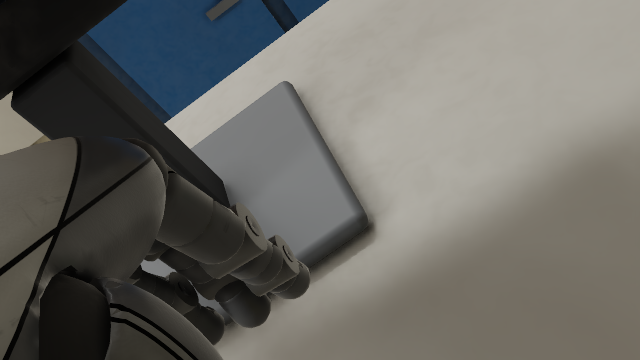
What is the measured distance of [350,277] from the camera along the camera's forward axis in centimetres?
49.4

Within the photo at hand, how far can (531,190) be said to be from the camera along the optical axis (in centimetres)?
45.4

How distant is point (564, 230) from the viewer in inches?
16.54

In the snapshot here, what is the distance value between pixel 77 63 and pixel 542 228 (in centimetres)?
36.6

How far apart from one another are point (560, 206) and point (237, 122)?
377 millimetres

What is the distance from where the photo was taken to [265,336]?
0.503m

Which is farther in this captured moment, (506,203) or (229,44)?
(229,44)

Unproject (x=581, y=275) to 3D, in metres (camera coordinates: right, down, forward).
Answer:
(0.168, 0.061, 0.395)

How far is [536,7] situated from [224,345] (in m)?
0.418

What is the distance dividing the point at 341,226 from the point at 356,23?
313 millimetres

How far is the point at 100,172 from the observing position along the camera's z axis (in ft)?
0.353

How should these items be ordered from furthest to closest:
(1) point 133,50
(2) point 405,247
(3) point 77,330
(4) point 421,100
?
(1) point 133,50 > (4) point 421,100 > (2) point 405,247 > (3) point 77,330

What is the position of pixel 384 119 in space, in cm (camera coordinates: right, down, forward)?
(6.2, -5.8, 59.2)

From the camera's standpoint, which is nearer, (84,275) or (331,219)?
(84,275)

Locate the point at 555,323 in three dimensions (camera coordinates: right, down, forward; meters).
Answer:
(0.148, 0.090, 0.384)

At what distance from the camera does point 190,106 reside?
2.683ft

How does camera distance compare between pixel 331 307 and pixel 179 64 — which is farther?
pixel 179 64

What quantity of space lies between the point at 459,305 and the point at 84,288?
1.222 ft

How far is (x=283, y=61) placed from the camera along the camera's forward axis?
0.761 meters

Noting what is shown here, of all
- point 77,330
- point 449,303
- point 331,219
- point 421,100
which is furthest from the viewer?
point 421,100

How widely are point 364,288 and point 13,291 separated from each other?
1.376 feet

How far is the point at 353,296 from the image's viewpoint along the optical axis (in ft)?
1.578

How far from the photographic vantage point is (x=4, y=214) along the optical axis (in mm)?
82
